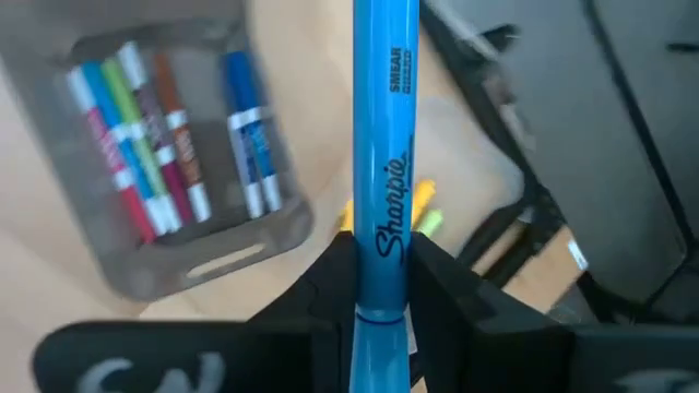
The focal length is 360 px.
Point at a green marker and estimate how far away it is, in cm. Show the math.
Pixel: (120, 91)
Edge pixels: (107, 59), (178, 228)
Apparent size = sqrt((178 - 107)^2 + (228 - 59)^2) = 183 px
True size ≈ 13.5 cm
Distance from the camera = focal length * true size / apparent size = 360 * 13.5 / 183 = 26.6 cm
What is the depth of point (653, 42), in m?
1.625
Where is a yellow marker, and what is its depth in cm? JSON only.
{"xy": [426, 191], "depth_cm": 35.6}
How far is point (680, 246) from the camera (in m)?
1.960
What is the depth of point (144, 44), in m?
0.269
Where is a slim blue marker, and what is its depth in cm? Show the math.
Pixel: (236, 63)
Edge pixels: (234, 51), (271, 209)
Apparent size = sqrt((271 - 234)^2 + (209 - 51)^2) = 162 px
True size ≈ 13.3 cm
Distance from the camera = focal length * true size / apparent size = 360 * 13.3 / 162 = 29.6 cm
